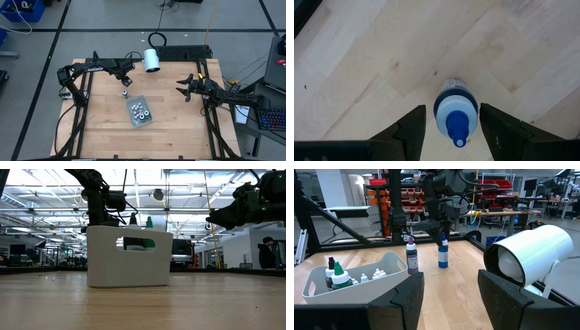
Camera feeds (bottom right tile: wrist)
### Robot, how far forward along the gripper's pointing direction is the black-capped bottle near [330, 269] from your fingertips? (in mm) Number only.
152

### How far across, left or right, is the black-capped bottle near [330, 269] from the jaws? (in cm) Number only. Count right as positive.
-22.1

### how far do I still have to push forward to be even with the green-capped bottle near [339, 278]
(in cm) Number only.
13.6

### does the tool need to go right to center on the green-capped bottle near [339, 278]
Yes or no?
no

